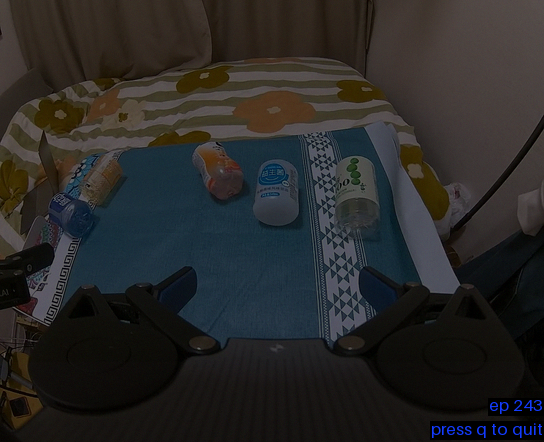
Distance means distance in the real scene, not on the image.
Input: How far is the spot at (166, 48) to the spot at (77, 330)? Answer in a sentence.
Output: As the crow flies, the spot at (166, 48) to the spot at (77, 330) is 157.7 cm.
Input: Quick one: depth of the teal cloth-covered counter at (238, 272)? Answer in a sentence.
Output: Along the camera's viewing axis, the teal cloth-covered counter at (238, 272) is 31.7 cm out.
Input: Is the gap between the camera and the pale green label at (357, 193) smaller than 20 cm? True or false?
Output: false
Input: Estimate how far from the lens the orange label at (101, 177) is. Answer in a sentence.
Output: In this image, the depth of the orange label at (101, 177) is roughly 37.4 cm.
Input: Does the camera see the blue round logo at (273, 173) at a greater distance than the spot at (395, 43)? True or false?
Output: false
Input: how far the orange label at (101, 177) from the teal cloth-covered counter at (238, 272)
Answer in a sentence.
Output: The vector from the orange label at (101, 177) to the teal cloth-covered counter at (238, 272) has a length of 30.3 cm.
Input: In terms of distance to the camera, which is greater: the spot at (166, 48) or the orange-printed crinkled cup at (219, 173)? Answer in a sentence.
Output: In this photo, of the spot at (166, 48) and the orange-printed crinkled cup at (219, 173), the more distant one is the spot at (166, 48).
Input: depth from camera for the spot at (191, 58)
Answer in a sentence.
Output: The distance between the camera and the spot at (191, 58) comes out to 121.8 cm.
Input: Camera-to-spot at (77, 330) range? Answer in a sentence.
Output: Relative to the camera, the spot at (77, 330) sits at a depth of 4.9 cm.
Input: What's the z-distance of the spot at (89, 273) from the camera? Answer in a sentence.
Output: In this image, the depth of the spot at (89, 273) is roughly 31.1 cm.
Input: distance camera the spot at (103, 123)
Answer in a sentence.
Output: The spot at (103, 123) appears at a camera distance of 93.6 cm.
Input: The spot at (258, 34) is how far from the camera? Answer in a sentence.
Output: Measured from the camera, the spot at (258, 34) is 122.4 cm away.
